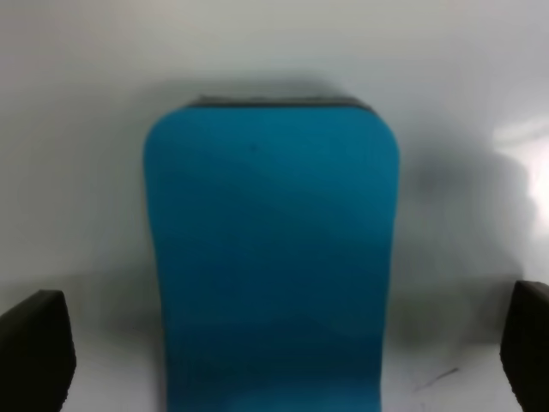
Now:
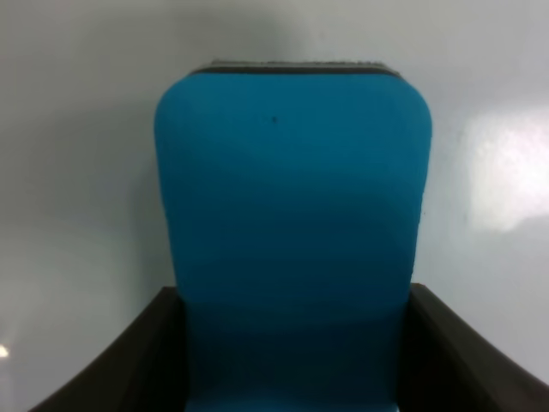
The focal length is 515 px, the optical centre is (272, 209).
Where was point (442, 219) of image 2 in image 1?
out of view
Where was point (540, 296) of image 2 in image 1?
out of view
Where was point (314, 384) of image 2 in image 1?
out of view
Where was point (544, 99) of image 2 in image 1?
out of view
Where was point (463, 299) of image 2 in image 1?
out of view
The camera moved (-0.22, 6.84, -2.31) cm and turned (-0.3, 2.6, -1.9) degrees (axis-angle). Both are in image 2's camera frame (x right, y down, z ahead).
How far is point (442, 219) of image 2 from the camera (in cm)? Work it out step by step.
Match in image 1: out of view, so can't triangulate
Estimated depth ≈ 18.5 cm
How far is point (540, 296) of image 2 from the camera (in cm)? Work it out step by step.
Match in image 1: out of view, so can't triangulate
Estimated depth ≈ 19.0 cm
